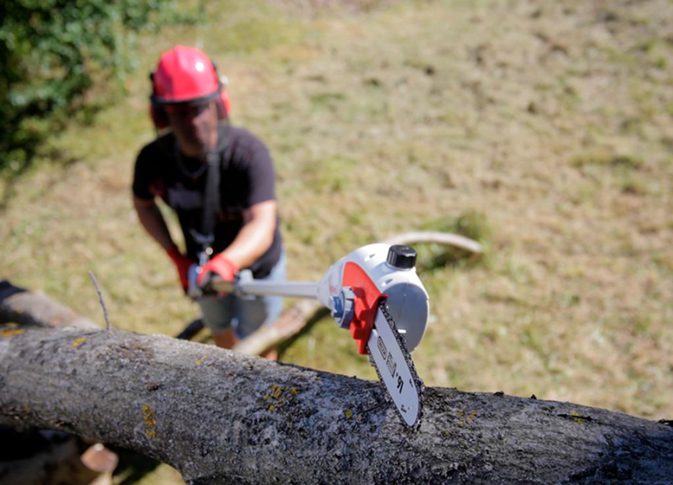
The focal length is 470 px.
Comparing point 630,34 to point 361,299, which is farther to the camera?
point 630,34

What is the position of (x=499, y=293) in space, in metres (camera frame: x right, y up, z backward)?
(1.46, -0.46, -4.20)

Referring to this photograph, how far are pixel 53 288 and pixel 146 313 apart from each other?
1115 mm

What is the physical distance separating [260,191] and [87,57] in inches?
240

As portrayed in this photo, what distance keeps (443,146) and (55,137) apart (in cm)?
553

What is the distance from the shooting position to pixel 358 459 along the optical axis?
3.65 ft

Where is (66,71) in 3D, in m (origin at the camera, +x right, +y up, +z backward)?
(-4.20, 2.66, -7.24)

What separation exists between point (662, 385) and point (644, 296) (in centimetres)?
93

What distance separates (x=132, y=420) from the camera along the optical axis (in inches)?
55.4

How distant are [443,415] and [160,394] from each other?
82 centimetres

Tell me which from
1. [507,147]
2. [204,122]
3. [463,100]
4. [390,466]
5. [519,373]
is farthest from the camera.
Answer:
[463,100]

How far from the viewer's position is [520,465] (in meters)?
1.02

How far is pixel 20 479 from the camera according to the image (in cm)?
247

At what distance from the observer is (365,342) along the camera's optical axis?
1.32m

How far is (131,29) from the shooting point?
6.53m

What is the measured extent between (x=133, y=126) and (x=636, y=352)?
268 inches

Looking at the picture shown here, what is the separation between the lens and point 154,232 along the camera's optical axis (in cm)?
310

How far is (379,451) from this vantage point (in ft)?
3.61

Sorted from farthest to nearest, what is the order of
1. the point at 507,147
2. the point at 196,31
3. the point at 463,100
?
the point at 196,31
the point at 463,100
the point at 507,147

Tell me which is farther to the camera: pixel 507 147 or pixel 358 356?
pixel 507 147

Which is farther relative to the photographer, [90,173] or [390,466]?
[90,173]

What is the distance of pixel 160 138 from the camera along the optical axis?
2.74 metres

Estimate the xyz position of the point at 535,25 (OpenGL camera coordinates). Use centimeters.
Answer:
(371, 405, -869)
